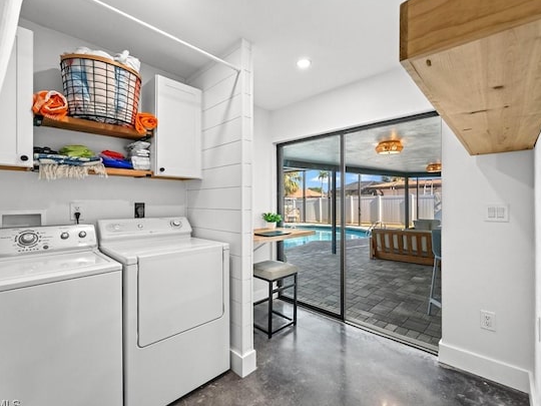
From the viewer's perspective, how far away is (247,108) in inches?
84.1

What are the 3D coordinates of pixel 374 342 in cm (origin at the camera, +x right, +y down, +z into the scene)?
(96, 128, 246)

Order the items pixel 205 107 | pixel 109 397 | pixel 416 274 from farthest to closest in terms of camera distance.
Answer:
pixel 416 274 > pixel 205 107 > pixel 109 397

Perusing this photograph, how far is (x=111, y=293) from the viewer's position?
150cm

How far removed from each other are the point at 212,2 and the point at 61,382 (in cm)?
229

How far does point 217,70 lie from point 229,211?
120 centimetres

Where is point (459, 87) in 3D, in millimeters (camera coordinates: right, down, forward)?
(565, -344, 798)

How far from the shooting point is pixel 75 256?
1741 millimetres

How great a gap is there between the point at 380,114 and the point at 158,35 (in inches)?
78.5

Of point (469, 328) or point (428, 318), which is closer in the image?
point (469, 328)

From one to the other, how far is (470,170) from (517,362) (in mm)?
1357

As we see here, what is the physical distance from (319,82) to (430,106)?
1.09m

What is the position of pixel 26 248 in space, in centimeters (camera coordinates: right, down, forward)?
(-149, 28, 164)

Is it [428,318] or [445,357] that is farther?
[428,318]

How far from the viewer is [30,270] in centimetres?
139

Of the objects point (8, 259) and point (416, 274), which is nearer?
point (8, 259)

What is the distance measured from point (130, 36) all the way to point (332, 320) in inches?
127

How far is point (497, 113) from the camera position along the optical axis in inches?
40.9

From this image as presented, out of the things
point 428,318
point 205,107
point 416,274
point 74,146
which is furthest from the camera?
point 416,274

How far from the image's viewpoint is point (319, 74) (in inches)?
103

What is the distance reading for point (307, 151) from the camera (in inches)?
146

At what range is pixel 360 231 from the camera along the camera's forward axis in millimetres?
4465

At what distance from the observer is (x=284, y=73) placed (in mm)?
2603
